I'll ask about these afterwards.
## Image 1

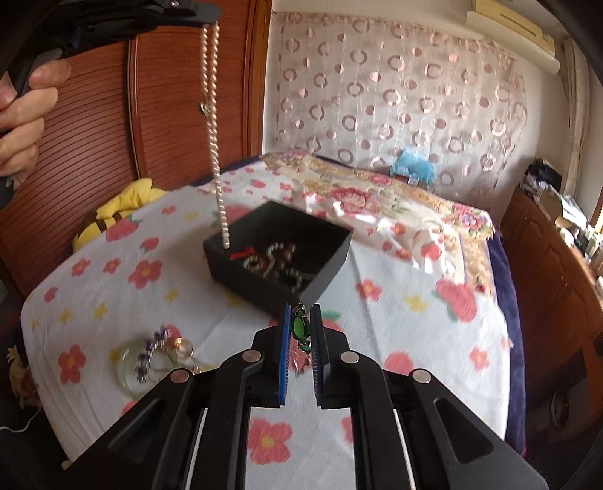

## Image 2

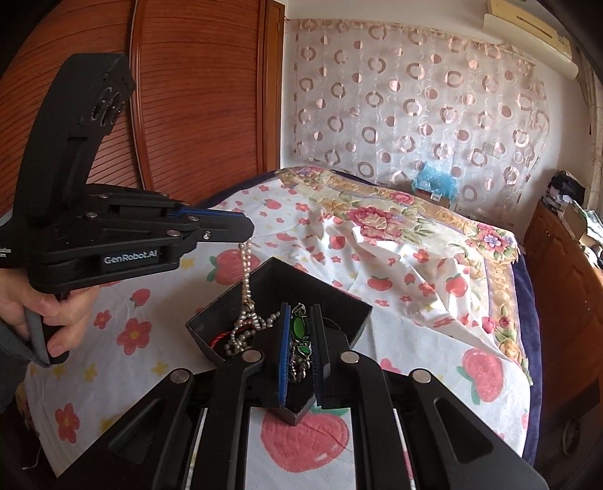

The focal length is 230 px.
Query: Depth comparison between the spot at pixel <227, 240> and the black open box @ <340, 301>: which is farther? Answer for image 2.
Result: The black open box @ <340, 301>, by depth.
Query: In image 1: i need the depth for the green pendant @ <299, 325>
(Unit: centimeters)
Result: 11.3cm, roughly.
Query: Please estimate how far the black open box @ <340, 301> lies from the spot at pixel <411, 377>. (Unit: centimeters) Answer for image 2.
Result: Roughly 16.3cm.
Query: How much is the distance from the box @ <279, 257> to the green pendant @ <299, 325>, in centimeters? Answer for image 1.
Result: roughly 15.2cm
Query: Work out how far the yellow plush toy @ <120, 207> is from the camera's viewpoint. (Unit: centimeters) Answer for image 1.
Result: I'd estimate 50.7cm.
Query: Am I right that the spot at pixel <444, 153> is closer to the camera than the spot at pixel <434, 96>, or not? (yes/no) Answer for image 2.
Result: No
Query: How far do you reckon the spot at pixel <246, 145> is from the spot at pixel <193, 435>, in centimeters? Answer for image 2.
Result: 125.6cm
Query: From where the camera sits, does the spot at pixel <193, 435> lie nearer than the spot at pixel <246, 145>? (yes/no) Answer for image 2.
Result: Yes
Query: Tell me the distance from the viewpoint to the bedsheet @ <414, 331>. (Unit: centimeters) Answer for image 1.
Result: 22.9cm from the camera.
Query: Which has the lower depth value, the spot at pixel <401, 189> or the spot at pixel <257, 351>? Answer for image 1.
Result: The spot at pixel <257, 351> is closest.
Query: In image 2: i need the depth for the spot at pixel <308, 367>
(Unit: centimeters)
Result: Around 20.6cm.
